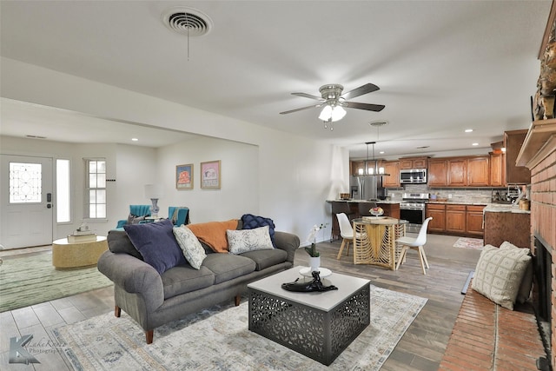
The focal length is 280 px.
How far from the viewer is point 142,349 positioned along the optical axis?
7.05ft

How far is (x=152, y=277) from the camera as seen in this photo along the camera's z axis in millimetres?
2242

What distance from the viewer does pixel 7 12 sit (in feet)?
5.90

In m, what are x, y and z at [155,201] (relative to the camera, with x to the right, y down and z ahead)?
(-2.60, 0.33, 5.93)

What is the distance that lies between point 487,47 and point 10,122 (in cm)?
655

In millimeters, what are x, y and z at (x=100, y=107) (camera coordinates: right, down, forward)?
(-1875, -825, 2934)

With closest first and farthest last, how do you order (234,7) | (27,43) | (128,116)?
1. (234,7)
2. (27,43)
3. (128,116)

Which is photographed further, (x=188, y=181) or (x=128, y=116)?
(x=188, y=181)

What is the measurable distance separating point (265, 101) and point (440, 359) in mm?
3077

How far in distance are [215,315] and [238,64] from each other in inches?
94.2

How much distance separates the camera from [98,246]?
452 cm

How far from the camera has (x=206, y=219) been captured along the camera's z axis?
5.77 meters

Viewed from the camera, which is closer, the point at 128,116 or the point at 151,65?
the point at 151,65

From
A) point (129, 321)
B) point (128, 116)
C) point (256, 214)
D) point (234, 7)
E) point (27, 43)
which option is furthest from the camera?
point (256, 214)

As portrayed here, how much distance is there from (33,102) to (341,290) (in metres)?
3.21

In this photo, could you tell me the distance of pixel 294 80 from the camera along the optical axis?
2844 millimetres

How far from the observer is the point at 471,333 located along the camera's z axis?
2.09 meters

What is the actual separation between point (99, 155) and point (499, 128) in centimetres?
844

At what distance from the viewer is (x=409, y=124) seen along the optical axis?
15.7 feet

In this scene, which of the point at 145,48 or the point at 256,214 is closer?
the point at 145,48

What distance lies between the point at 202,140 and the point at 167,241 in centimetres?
346

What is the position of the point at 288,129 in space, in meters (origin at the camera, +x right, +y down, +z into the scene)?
(0.20, -1.04, 5.21)

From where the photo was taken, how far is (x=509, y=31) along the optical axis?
200cm
